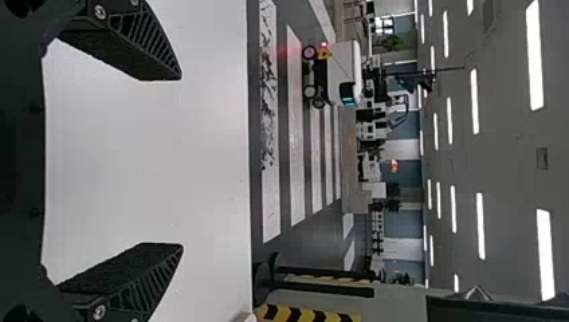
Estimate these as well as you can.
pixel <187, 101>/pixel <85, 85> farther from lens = pixel <187, 101>
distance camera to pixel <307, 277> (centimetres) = 285
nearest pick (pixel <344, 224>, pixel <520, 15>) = pixel <520, 15>
